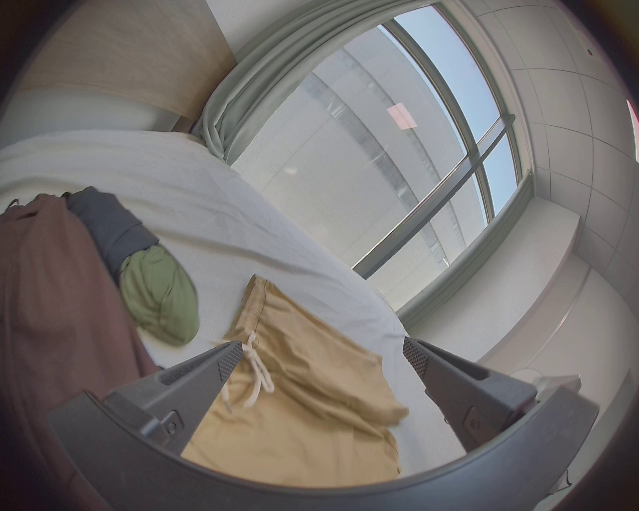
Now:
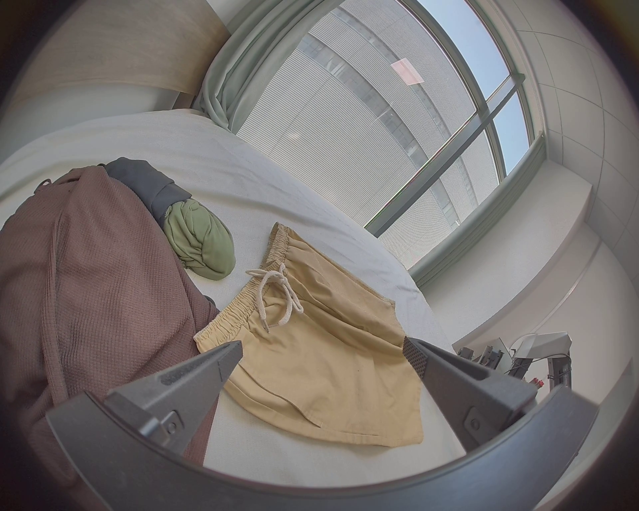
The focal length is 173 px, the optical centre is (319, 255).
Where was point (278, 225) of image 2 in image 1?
[255, 278]
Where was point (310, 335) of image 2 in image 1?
[282, 411]
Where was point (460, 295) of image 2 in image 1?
[449, 335]
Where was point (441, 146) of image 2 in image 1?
[432, 189]
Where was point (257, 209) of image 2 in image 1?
[236, 255]
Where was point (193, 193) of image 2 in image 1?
[164, 236]
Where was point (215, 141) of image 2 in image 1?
[206, 172]
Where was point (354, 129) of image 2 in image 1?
[348, 171]
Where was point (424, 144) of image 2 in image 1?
[414, 185]
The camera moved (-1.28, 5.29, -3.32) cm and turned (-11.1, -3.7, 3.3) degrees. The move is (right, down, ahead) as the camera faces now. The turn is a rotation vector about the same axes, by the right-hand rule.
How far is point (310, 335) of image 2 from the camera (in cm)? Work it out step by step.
In image 1: (282, 411)
Lens distortion: too large to triangulate
Estimated depth ≈ 26.2 cm
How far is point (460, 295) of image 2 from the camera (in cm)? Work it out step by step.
In image 1: (449, 335)
Lens distortion: too large to triangulate
Estimated depth ≈ 159.6 cm
